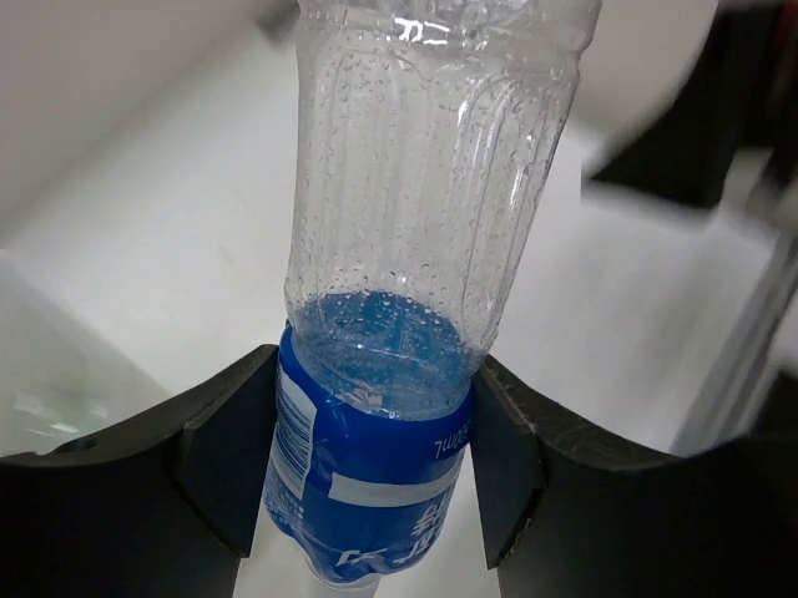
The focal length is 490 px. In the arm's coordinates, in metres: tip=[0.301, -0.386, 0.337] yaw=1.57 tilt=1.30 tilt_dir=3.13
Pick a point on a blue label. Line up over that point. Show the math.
Blue label: pixel (358, 488)
Spot straight below the gripper: (372, 358)
Offset right in the picture ≈ -0.002 m
Offset up in the picture ≈ -0.038 m
Picture right, in the arm's axes = (cos(yaw), sin(yaw)) = (cos(1.57), sin(1.57)) = (0.001, 1.000)
Picture up, in the arm's axes = (-sin(yaw), cos(yaw)) = (-1.000, 0.001)
Move = offset right * picture right + offset up * picture up = -0.002 * (0.001, 1.000) + (-0.038) * (-1.000, 0.001) = (0.038, -0.002) m
Target = tip + move = (0.301, -0.386) + (0.038, -0.002) = (0.339, -0.388) m
Distance to move = sqrt(0.038^2 + (-0.002)^2) = 0.038 m
Already lined up (within 0.02 m)? 0.038 >= 0.02, so no
